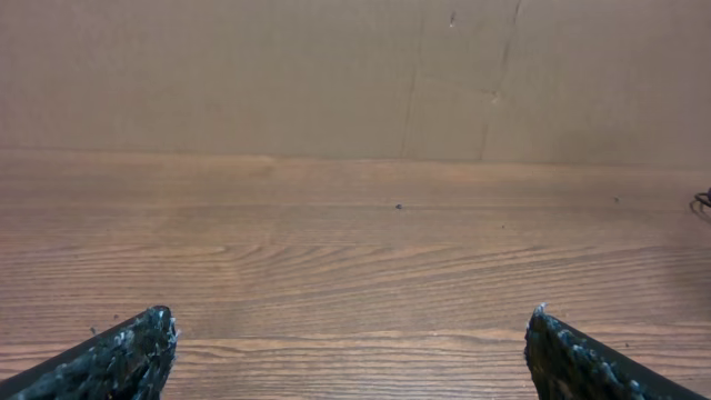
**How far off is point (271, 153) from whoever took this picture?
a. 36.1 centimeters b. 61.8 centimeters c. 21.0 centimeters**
b

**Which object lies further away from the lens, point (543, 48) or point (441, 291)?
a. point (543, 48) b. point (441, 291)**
a

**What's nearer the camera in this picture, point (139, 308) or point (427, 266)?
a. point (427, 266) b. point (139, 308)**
b

